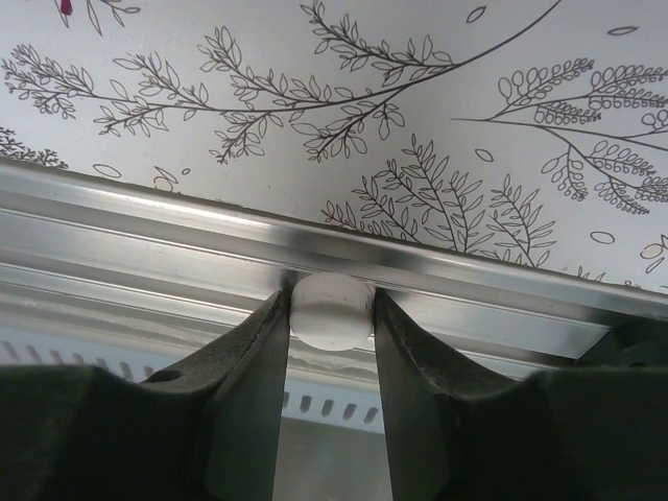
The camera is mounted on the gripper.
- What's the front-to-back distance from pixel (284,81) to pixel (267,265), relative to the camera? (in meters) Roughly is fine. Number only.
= 0.04
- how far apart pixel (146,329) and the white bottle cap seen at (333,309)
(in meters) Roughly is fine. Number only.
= 0.09
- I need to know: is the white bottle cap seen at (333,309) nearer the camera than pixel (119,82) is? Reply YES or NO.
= NO
